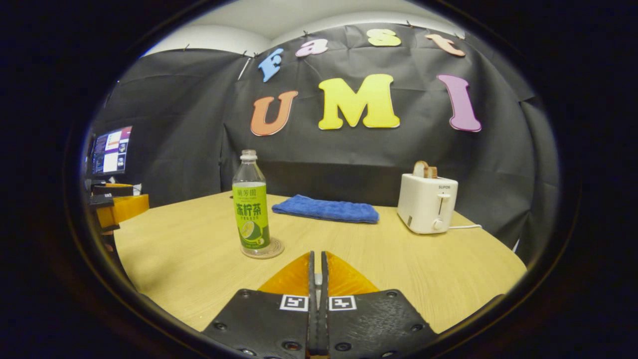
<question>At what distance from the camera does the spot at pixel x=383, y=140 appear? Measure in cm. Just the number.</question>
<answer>56.8</answer>
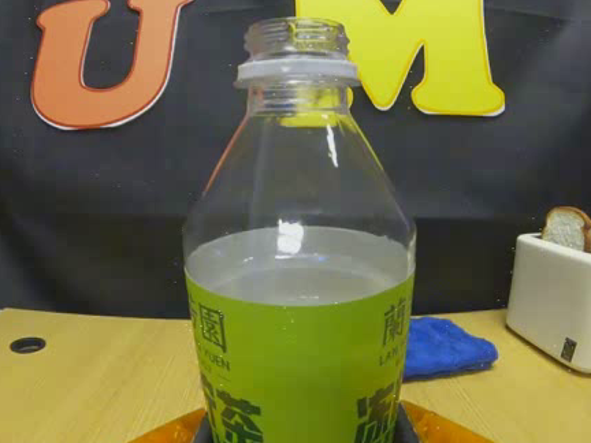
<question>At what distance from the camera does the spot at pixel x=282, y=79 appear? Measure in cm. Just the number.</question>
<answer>9.5</answer>
